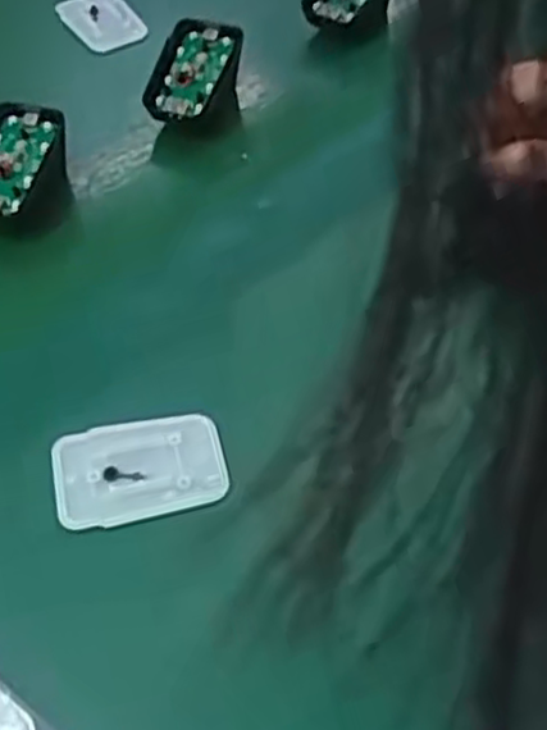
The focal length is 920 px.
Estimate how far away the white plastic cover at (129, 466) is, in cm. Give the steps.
Edges: (53, 488), (224, 453)
Physical span ≈ 7.3 cm
Apparent span = √((224 − 53)² + (488 − 453)²) = 175 px
Distance = focal length × physical span / apparent span = 920 × 7.3 / 175 = 38.4 cm
